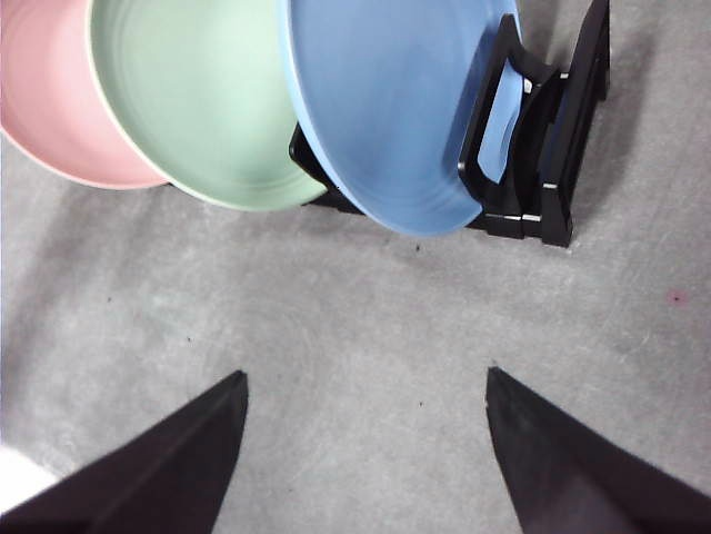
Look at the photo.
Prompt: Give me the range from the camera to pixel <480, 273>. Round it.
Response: 0.33 meters

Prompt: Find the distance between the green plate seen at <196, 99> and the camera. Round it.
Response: 0.35 meters

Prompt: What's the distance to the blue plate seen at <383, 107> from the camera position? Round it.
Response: 0.28 meters

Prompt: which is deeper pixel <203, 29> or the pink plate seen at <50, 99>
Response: the pink plate seen at <50, 99>

